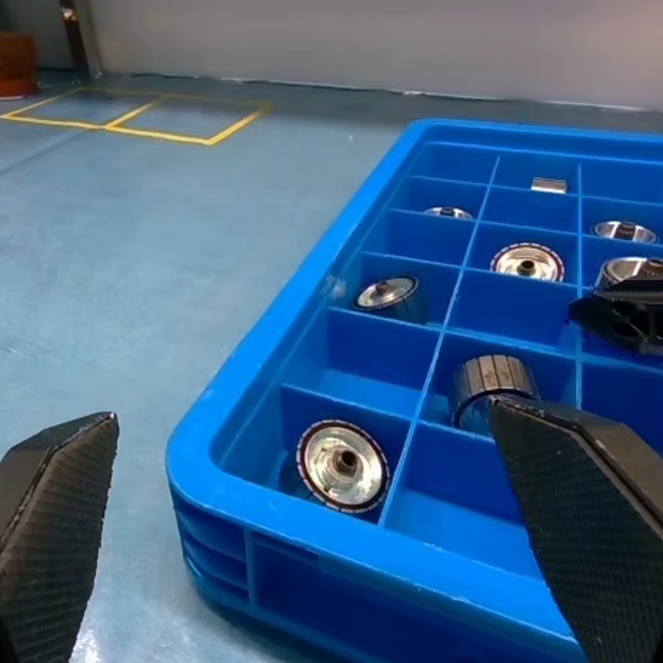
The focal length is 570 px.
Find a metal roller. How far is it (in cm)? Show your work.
Location: (485, 377)
Edges: (453, 413), (525, 365)
Size in pixels = √((525 - 453)² + (413 - 365)²) = 87 px
True size ≈ 3.5 cm
Depth = focal length × true size / size in pixels = 570 × 3.5 / 87 = 22.9 cm
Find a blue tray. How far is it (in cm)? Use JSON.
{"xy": [425, 586], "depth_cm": 13.5}
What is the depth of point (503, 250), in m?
0.31
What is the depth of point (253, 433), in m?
0.21
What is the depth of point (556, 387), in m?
0.23
